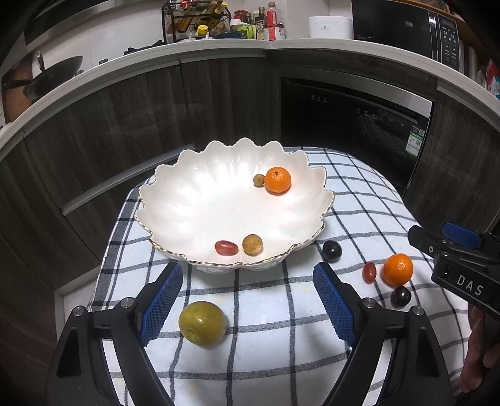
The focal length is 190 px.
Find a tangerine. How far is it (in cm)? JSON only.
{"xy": [278, 179], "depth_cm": 31.6}
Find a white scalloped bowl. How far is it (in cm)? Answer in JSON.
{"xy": [202, 200], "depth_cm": 33.5}
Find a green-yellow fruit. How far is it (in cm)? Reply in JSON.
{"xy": [202, 322], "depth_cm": 15.0}
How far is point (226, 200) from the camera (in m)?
0.333
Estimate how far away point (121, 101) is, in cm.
42.6
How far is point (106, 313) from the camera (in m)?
0.061
